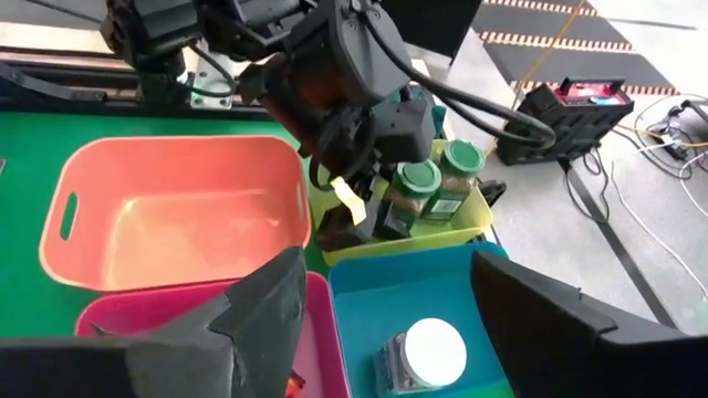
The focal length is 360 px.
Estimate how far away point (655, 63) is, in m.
2.909
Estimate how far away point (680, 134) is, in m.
2.311
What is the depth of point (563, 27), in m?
2.961
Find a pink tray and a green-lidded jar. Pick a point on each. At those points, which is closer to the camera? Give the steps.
Pink tray: pixel (131, 313), depth ≈ 28.6 cm
Green-lidded jar: pixel (460, 164), depth ≈ 36.3 cm
Compare the depths: 28.6 < 36.3
Closer: pink tray
